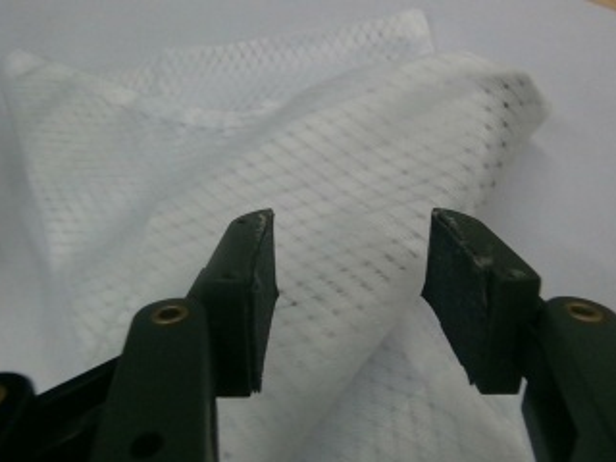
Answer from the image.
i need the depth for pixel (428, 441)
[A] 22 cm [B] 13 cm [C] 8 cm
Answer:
B
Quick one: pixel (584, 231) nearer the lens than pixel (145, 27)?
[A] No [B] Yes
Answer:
B
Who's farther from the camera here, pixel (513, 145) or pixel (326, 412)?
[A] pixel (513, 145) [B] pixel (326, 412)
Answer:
A
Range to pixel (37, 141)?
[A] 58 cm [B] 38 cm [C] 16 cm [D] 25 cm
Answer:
D
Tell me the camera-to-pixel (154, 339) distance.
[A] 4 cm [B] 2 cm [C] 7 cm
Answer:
C
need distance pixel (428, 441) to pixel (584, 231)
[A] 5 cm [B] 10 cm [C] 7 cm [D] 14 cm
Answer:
B
